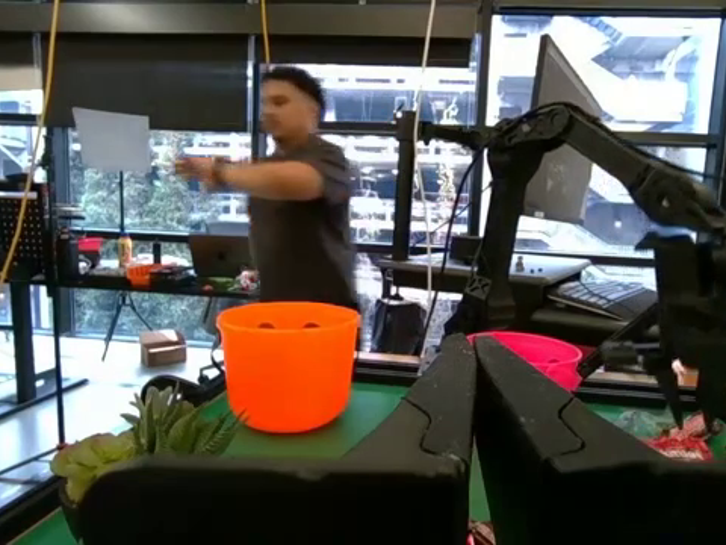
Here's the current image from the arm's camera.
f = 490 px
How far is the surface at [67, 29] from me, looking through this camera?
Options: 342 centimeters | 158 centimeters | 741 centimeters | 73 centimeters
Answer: 342 centimeters
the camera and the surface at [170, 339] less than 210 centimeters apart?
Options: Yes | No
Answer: No
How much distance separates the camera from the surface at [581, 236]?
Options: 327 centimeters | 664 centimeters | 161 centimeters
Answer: 327 centimeters
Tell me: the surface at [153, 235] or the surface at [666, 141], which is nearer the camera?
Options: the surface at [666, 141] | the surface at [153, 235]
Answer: the surface at [666, 141]
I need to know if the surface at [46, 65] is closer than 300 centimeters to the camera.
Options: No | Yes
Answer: No
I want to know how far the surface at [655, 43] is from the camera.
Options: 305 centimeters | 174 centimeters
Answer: 305 centimeters
